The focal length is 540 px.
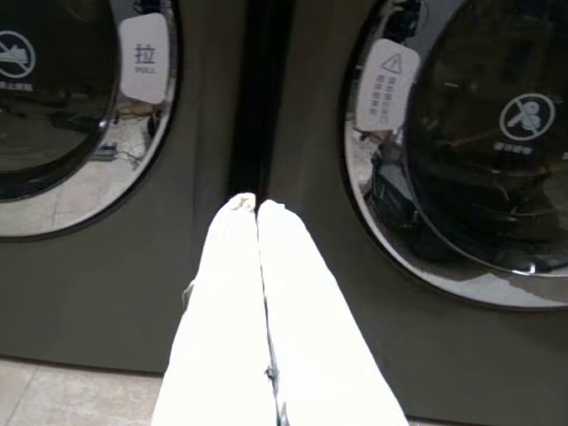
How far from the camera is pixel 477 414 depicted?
36.97 inches

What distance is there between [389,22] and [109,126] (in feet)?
1.106

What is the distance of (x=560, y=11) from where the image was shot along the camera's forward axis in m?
0.590

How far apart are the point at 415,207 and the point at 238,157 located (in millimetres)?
234

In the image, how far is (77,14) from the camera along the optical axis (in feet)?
1.936

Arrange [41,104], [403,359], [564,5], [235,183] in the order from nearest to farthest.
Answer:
[564,5], [41,104], [235,183], [403,359]

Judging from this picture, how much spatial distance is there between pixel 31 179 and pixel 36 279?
0.179m

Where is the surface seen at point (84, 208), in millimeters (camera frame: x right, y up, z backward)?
(-272, 7, -717)

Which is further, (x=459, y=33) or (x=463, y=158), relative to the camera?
(x=463, y=158)

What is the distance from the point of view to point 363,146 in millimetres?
659

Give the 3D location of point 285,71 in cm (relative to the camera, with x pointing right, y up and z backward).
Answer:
(0.0, 16.3, -64.7)

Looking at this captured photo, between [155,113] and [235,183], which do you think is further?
[235,183]

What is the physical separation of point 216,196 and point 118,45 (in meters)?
0.231

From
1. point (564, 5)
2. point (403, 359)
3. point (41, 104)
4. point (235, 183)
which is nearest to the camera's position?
point (564, 5)

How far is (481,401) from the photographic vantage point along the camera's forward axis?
91.8 cm

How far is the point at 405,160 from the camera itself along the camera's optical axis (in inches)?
26.18

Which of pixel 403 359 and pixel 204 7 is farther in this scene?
pixel 403 359

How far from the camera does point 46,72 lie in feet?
2.054

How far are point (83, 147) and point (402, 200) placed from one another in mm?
407

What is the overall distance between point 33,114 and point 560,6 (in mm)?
590

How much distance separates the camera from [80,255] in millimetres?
773

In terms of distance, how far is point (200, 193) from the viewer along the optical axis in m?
0.728

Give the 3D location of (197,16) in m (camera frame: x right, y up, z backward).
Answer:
(-0.094, 0.212, -0.595)
